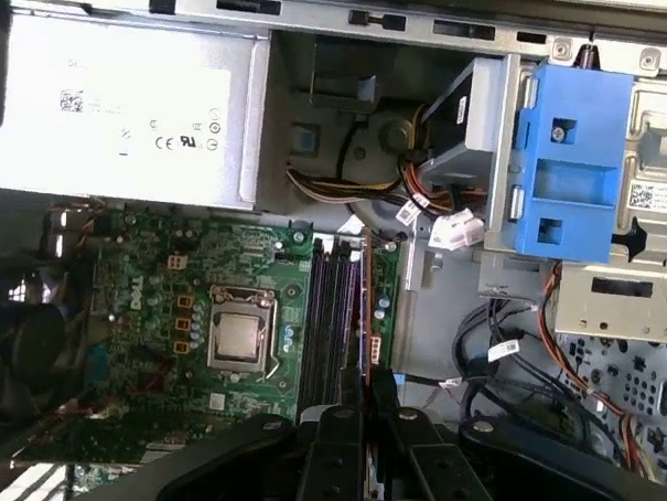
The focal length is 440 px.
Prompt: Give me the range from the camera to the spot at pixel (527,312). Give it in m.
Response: Depth: 0.367 m.

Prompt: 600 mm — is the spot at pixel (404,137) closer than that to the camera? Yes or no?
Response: Yes

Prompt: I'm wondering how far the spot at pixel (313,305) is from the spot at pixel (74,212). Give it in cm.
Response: 17.9 cm

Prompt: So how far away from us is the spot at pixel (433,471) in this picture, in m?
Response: It's about 0.085 m away.

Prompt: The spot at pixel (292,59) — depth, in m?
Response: Estimated at 0.234 m.

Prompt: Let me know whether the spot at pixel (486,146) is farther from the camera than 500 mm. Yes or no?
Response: No

